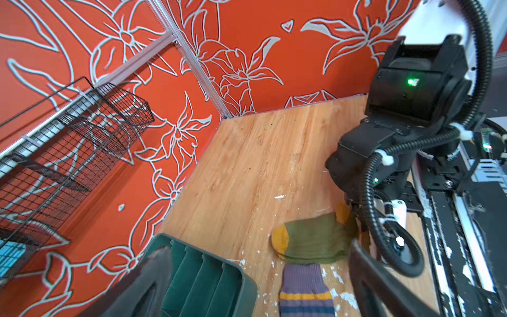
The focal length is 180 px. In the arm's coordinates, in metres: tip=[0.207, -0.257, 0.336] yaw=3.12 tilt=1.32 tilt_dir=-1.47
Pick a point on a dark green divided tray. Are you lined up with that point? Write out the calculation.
Dark green divided tray: at (191, 299)
Going straight down, the gripper lands: below the picture
Error right in the picture ≈ -0.268 m
Error up in the picture ≈ 0.042 m
Picture right, in the arm's axes = (cos(yaw), sin(yaw)) = (cos(3.12), sin(3.12)) = (-1.000, 0.022)
Picture up, in the arm's axes = (-sin(yaw), cos(yaw)) = (-0.022, -1.000)
Move = error right · picture right + error up · picture up = -0.268 · (-1.000, 0.022) + 0.042 · (-0.022, -1.000) = (0.267, -0.048) m
Target = tip + move = (0.207, -0.257) + (0.267, -0.048) = (0.474, -0.305) m
Distance to move = √(0.267² + (-0.048)²) = 0.271 m
Lined up (within 0.02 m)? 0.271 ≥ 0.02, so no
